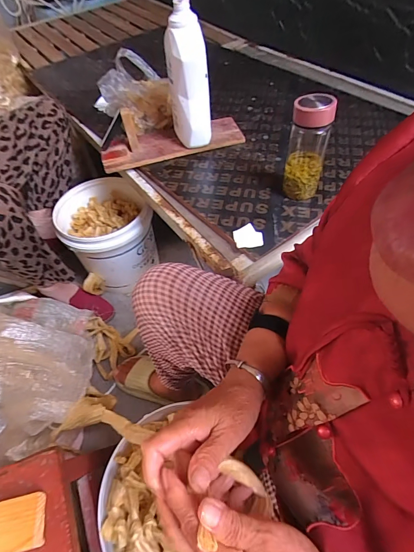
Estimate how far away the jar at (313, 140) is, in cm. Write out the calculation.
Edge pixels: (317, 92), (301, 201)
Real size ≈ 21.3 cm
Size in the image = √((317 − 301)² + (201 − 92)²) = 110 px
Focal length ≈ 320 px
Depth = focal length × real size / size in the image = 320 × 21.3 / 110 = 62.0 cm
